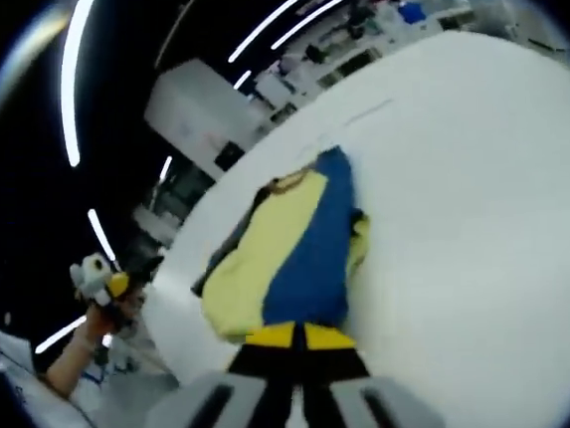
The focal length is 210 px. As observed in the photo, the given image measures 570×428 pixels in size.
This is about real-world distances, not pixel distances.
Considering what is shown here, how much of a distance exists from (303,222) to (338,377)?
0.23m

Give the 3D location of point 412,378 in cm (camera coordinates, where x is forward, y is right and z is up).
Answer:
(8.3, 8.0, -10.4)

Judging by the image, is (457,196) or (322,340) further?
(457,196)

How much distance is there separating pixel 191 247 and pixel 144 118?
3302mm

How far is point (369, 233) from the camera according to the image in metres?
0.19

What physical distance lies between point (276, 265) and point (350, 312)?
128 millimetres

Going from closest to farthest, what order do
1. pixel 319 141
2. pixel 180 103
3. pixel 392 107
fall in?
1. pixel 392 107
2. pixel 319 141
3. pixel 180 103

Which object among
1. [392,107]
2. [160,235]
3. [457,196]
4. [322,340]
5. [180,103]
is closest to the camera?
[322,340]

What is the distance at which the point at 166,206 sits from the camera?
521.0 centimetres

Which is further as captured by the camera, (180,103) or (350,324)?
(180,103)

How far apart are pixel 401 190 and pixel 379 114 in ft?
0.73

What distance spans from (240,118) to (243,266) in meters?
3.09

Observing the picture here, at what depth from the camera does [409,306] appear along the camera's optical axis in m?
0.12

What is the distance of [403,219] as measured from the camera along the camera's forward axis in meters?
0.17

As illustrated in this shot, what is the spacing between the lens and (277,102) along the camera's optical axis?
232.5 centimetres

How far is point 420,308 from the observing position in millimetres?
113

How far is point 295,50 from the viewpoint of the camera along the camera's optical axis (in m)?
4.29

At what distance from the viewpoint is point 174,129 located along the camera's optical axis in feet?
9.14

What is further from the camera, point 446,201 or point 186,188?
point 186,188

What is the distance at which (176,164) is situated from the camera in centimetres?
485.2

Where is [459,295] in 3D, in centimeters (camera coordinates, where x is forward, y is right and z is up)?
(9.6, 11.6, -5.3)

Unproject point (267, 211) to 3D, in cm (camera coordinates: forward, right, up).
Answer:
(40.8, -3.5, 0.5)

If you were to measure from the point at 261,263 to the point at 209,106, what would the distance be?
3.03 meters
